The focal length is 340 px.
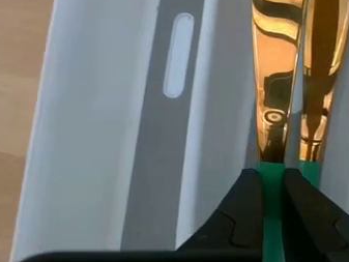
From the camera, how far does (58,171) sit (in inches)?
5.86

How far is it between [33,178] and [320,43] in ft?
0.41

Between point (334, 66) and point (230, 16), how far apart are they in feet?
0.18

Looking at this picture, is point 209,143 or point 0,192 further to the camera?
point 0,192

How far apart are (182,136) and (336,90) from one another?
74mm

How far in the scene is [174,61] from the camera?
0.17 meters

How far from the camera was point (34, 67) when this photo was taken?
0.720 feet

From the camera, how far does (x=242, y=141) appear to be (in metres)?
0.15

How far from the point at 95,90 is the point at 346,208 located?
117 millimetres

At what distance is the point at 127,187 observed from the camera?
0.18 meters

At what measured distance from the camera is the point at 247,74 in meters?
0.15

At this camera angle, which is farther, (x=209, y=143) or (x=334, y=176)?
(x=209, y=143)

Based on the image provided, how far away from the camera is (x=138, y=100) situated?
0.17m

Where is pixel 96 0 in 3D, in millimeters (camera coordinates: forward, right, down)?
(153, -33, -56)

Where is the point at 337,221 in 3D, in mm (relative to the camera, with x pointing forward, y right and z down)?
(66, 34, 19)

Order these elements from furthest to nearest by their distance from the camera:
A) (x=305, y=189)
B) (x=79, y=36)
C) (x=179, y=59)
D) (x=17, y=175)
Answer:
(x=17, y=175)
(x=179, y=59)
(x=79, y=36)
(x=305, y=189)

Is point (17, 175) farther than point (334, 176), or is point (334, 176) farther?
point (17, 175)

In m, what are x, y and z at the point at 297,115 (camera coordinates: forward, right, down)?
(0.131, 0.050, -0.006)

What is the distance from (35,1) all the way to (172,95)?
116 millimetres

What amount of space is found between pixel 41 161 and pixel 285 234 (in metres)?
0.10

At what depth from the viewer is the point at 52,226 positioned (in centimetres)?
14.9

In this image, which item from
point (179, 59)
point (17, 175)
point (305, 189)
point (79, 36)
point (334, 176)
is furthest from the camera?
point (17, 175)

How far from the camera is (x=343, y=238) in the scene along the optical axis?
5.9 cm
